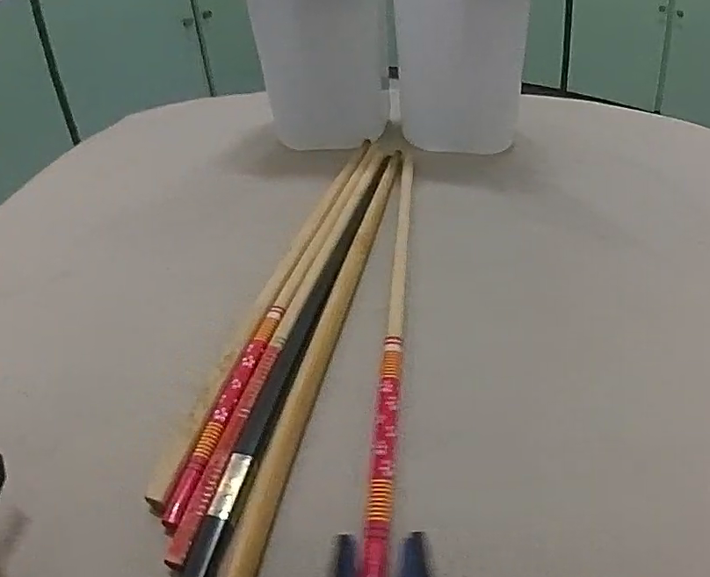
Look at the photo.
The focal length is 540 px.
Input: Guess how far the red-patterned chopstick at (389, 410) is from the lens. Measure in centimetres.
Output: I'd estimate 15.2 centimetres.
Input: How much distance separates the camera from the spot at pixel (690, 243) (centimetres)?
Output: 21.8 centimetres.
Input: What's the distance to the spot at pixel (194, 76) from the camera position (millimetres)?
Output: Estimated at 1590 millimetres.
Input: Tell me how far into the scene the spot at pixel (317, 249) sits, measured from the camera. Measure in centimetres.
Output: I'd estimate 22.5 centimetres.
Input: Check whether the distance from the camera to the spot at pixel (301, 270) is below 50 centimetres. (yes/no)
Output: Yes.
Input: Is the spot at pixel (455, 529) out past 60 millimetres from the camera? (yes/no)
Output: Yes.
